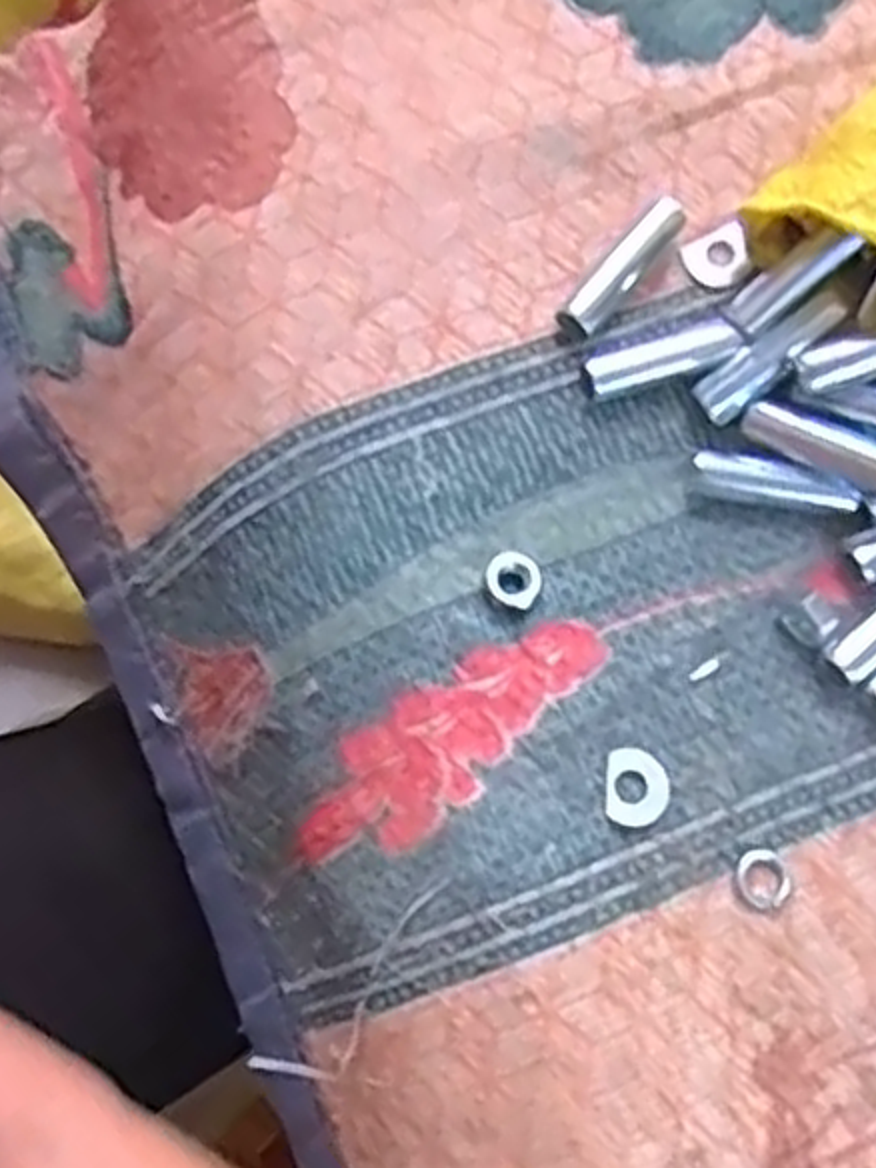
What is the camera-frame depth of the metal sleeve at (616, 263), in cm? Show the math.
Opposite edges: (679, 202), (564, 336)
True size across the view ≈ 4.6 cm
Size in the image = sqrt((679 - 564)^2 + (336 - 202)^2) = 177 px
Focal length ≈ 1280 px
Depth = focal length * true size / size in the image = 1280 * 4.6 / 177 = 33.3 cm
